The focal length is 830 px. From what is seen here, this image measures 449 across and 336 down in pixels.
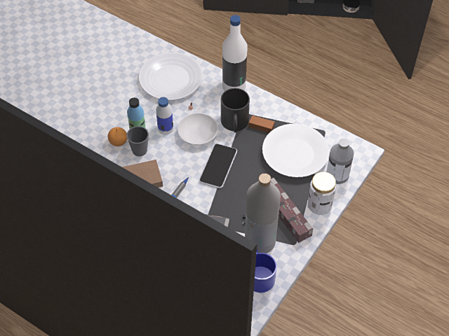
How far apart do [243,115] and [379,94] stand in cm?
154.0

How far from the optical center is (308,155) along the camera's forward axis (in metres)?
2.506

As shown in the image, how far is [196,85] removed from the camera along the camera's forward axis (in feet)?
8.692

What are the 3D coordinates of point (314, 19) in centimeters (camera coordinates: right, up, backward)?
(45.6, 75.4, -417.8)

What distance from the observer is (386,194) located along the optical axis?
3.562m

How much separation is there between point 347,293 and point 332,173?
3.307ft

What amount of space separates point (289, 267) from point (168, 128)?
23.06 inches

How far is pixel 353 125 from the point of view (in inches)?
148.83

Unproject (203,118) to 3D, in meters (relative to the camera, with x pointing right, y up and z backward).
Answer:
(-0.064, 0.154, -2.572)

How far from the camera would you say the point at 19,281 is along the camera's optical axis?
9.400 feet

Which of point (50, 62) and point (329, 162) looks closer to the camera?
point (329, 162)

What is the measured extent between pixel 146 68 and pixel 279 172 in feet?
1.939

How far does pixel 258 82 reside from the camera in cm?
393.2

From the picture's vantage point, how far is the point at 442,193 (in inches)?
140.35

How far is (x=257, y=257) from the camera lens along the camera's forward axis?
2.241 meters

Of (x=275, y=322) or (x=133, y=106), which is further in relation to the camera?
(x=275, y=322)
